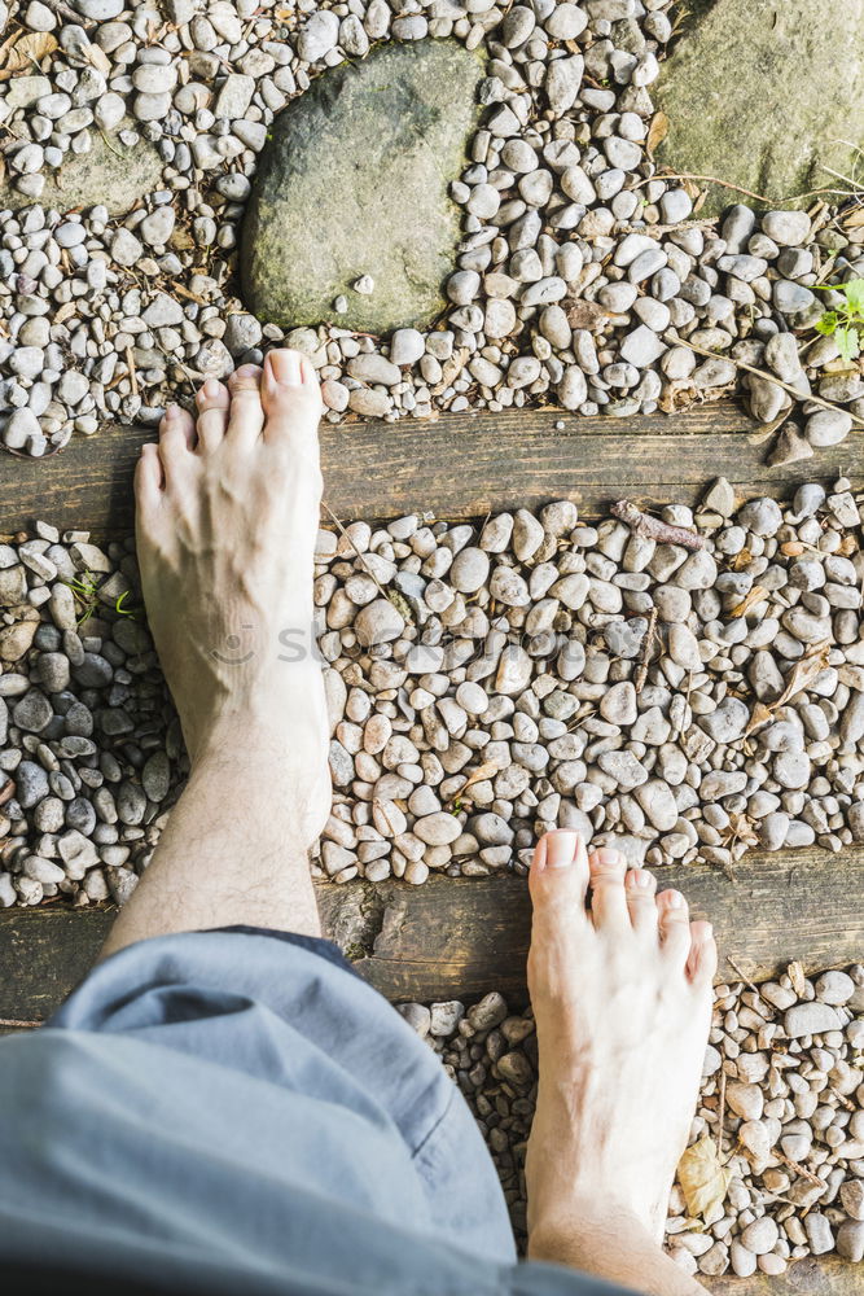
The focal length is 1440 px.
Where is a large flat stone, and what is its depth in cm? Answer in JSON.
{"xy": [363, 189], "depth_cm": 83.5}
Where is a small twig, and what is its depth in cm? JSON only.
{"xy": [704, 178], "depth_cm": 85.7}
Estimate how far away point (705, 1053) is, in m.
0.87
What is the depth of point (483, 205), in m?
0.84
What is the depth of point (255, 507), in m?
0.84
